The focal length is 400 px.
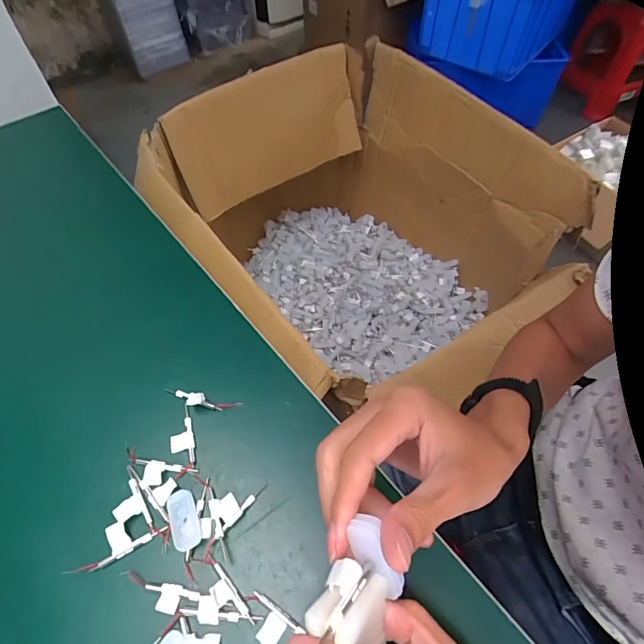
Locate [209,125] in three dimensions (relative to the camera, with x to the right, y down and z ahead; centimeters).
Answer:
(-18.2, -31.7, 65.3)

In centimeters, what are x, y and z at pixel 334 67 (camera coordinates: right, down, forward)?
(2.1, -43.1, 68.3)

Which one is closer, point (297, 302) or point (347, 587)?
point (347, 587)

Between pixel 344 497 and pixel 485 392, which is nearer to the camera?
pixel 344 497

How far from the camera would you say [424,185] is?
76.0cm

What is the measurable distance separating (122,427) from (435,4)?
1336 mm

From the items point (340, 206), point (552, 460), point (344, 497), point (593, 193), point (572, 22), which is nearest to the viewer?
point (344, 497)

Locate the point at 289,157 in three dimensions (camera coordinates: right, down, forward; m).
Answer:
(-0.060, -0.302, 0.741)

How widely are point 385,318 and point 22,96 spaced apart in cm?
110.9

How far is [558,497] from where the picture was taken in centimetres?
42.8

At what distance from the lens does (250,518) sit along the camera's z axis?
0.316 meters

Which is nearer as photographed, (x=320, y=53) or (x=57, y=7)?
(x=320, y=53)

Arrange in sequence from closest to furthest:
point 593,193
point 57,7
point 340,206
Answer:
1. point 593,193
2. point 340,206
3. point 57,7

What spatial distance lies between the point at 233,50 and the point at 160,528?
5.562ft

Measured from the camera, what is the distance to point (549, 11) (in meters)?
1.261

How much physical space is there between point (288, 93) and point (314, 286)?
1.195ft

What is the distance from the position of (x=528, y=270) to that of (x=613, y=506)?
0.334 meters

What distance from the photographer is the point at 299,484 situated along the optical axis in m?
0.337

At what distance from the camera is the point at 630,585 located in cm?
34.8

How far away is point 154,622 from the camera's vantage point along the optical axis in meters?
0.276

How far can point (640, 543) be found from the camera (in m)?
0.362

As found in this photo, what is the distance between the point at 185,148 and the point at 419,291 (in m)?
0.501

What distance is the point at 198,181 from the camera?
683 mm
